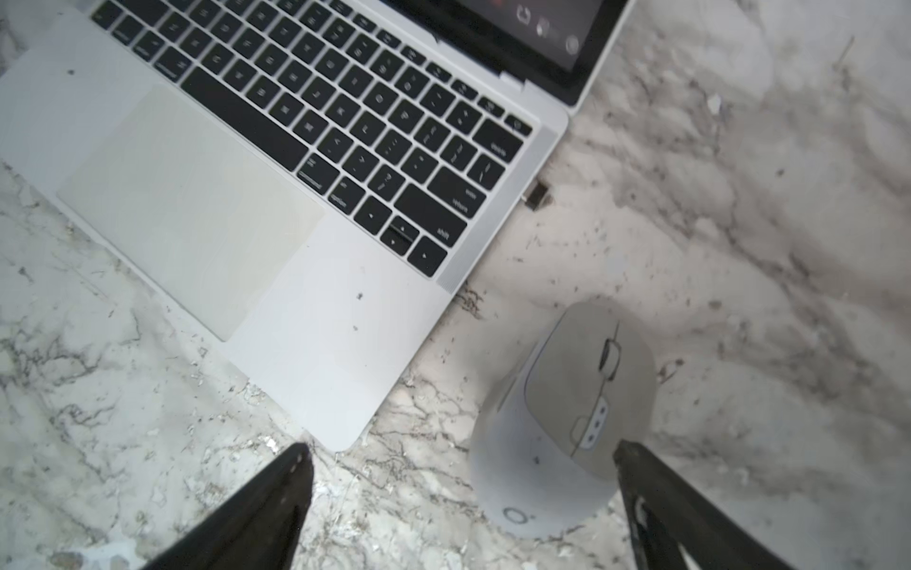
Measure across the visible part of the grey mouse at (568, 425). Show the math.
True span ≈ 10.6 cm
Edges: (486, 515), (645, 342)
Span in pixels = √((645 - 486)² + (515 - 342)²) = 235 px
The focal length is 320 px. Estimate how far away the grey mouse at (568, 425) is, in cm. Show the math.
Depth = focal length × true span / span in pixels = 320 × 10.6 / 235 = 14.4 cm
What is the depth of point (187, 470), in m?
0.17
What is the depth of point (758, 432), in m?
0.16
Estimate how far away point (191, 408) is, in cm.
17.1
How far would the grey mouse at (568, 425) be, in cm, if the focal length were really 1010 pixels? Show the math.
Depth = focal length × true span / span in pixels = 1010 × 10.6 / 235 = 45.6 cm
